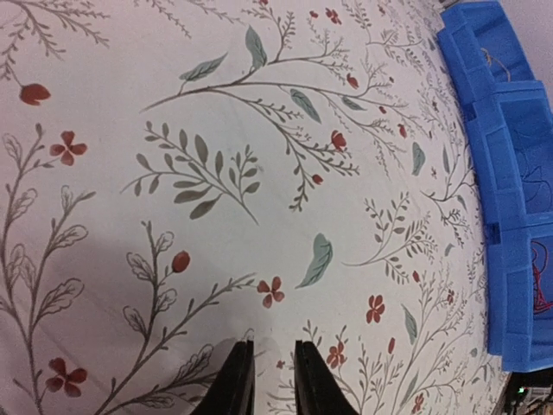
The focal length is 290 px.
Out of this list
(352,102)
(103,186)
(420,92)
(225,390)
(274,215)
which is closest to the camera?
(225,390)

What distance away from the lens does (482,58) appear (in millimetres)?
266

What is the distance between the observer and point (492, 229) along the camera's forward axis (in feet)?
0.87

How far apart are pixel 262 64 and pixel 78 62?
0.09 meters

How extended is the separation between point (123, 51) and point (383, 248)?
163 millimetres

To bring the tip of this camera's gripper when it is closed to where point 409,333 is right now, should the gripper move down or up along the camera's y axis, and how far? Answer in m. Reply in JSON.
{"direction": "down", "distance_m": 0.030}

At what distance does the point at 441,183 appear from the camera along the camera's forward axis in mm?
223

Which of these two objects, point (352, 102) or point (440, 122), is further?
point (440, 122)

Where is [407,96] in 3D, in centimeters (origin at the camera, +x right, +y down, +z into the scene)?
(11.3, -9.0, 22.1)

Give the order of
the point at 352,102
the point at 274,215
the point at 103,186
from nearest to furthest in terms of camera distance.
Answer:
1. the point at 103,186
2. the point at 274,215
3. the point at 352,102

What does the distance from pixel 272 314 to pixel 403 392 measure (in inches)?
4.68

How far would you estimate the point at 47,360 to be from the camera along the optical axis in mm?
64

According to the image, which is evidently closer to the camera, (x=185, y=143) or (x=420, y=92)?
(x=185, y=143)

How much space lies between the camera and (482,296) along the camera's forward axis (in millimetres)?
247

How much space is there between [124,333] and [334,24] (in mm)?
220

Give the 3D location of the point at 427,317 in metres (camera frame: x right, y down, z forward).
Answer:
(0.106, 0.079, 0.175)

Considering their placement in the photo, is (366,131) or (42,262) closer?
(42,262)

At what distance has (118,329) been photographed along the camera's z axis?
8.0 cm

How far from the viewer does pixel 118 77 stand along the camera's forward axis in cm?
9.5

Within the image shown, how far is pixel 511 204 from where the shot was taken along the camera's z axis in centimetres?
23.8

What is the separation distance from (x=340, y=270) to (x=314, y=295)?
0.81 inches

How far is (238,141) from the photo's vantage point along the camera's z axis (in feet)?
0.39

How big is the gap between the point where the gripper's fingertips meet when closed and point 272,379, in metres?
0.02

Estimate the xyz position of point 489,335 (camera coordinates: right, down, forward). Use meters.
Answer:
(0.241, 0.147, 0.246)

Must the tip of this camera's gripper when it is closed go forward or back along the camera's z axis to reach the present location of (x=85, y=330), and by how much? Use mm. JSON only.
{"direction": "back", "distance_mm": 19}

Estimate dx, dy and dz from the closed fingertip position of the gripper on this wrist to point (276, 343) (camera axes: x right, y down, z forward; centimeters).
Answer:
(0.1, 0.5, 1.7)

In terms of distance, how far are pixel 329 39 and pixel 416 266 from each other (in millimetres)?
162
